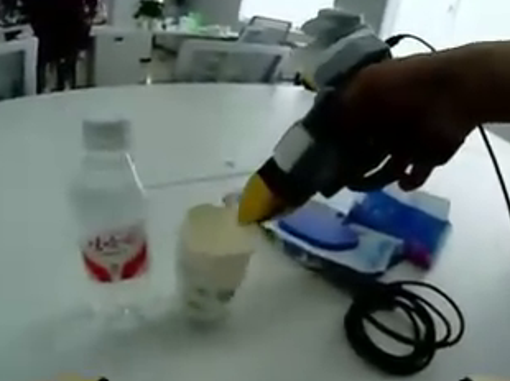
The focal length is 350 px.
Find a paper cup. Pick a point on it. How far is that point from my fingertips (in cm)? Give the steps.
Where the fingertips would meet: at (294, 353), depth ≈ 12.4 cm
Paper cup: at (216, 248), depth ≈ 25.8 cm
Ahead = object depth - fingertip depth = 25.8 - 12.4 = 13.4 cm
Right of the fingertips ≈ -6.2 cm
Down from the fingertips ≈ -2.8 cm
Straight-line distance = sqrt(ahead^2 + right^2 + down^2) = sqrt(13.4^2 + (-6.2)^2 + (-2.8)^2) = 15.0 cm
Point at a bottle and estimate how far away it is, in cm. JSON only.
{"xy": [107, 194], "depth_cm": 19.2}
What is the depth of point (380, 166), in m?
0.27
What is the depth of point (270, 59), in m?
1.18
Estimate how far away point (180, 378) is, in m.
0.24
